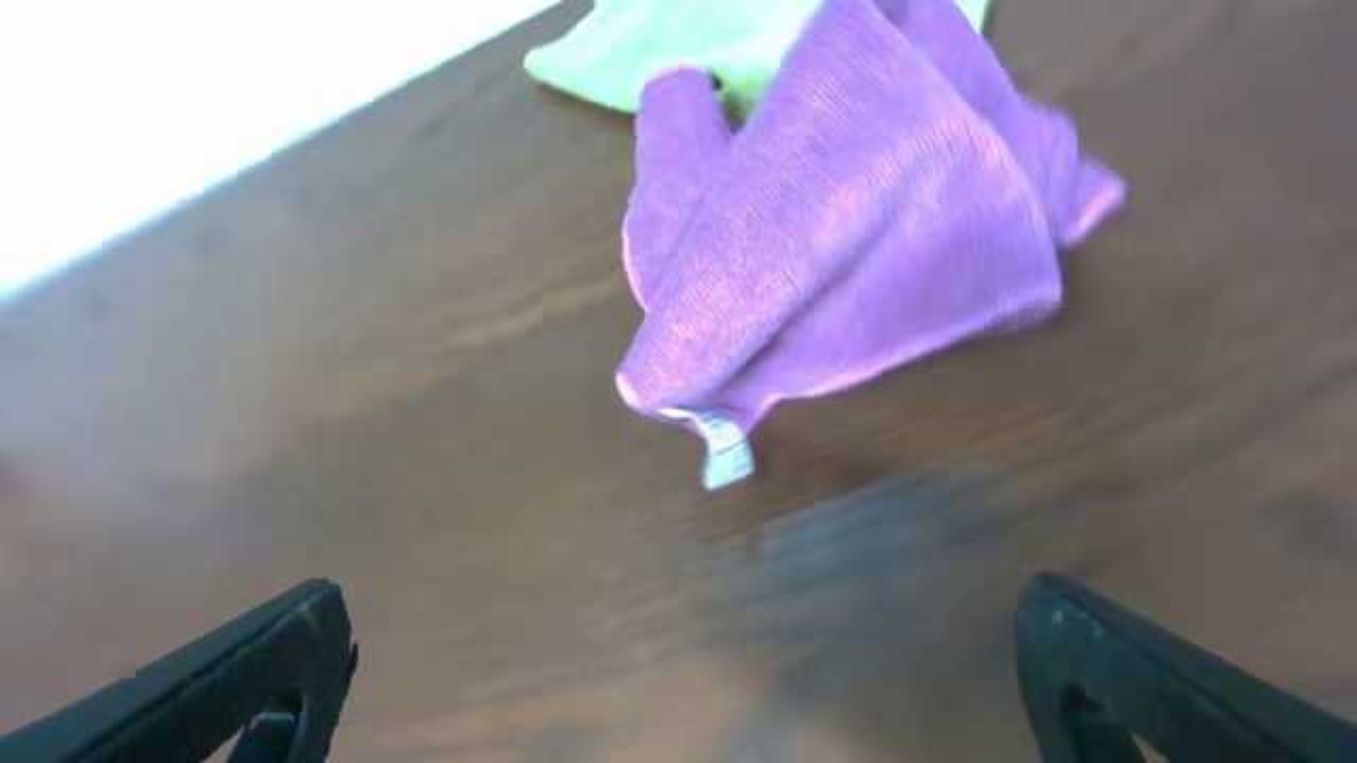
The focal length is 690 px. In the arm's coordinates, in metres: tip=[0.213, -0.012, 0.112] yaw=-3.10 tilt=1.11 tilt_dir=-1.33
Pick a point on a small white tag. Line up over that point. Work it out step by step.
Small white tag: pixel (726, 454)
Spot straight below the gripper: (846, 759)
Offset right in the picture: about -0.023 m
Offset up in the picture: about 0.090 m
Picture right, in the arm's axes = (cos(yaw), sin(yaw)) = (cos(-3.10), sin(-3.10)) = (-0.999, -0.042)
Picture up, in the arm's axes = (-sin(yaw), cos(yaw)) = (0.042, -0.999)
Move = offset right * picture right + offset up * picture up = -0.023 * (-0.999, -0.042) + 0.090 * (0.042, -0.999) = (0.027, -0.089) m
Target = tip + move = (0.213, -0.012) + (0.027, -0.089) = (0.240, -0.101) m
Length of the move = sqrt(0.027^2 + (-0.089)^2) = 0.093 m
Already lined up (within 0.02 m)? 0.093 >= 0.02, so no
